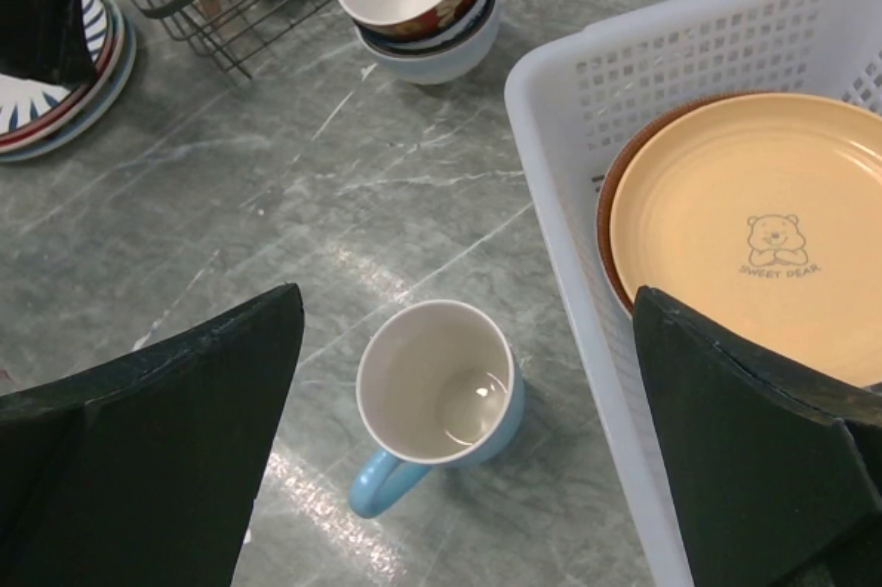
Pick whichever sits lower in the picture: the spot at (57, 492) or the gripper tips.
The spot at (57, 492).
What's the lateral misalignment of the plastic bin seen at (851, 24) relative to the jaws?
24.1 centimeters right.
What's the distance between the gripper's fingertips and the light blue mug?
Around 23.6 centimeters.
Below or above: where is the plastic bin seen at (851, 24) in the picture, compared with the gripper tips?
Above.
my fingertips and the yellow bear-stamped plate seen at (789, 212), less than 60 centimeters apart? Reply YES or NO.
YES.
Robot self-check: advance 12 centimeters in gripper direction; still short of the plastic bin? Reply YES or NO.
YES.
